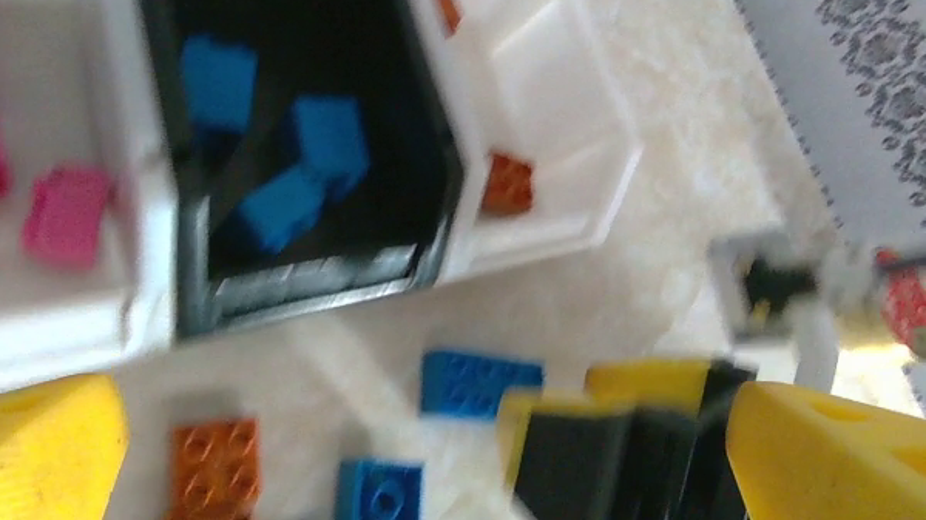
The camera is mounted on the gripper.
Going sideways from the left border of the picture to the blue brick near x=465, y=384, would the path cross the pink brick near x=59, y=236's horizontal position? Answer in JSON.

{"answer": "yes"}

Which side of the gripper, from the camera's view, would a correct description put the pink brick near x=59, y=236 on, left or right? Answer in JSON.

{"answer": "left"}

